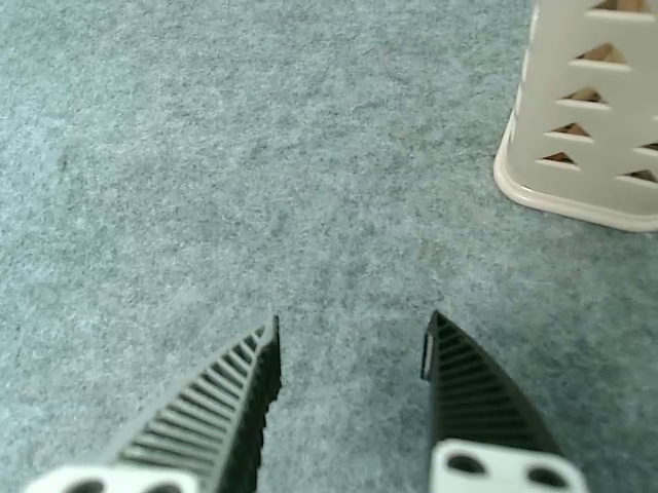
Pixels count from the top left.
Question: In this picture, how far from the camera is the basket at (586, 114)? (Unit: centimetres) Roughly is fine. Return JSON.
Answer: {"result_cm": 12}

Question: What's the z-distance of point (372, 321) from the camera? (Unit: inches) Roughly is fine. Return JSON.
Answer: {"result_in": 6}

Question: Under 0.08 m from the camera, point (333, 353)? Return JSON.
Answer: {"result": false}

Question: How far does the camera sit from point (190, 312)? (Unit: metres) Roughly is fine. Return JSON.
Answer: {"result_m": 0.17}

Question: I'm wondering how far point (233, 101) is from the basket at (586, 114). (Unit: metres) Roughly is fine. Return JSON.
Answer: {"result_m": 0.14}

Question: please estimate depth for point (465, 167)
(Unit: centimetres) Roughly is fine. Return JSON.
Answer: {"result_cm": 17}

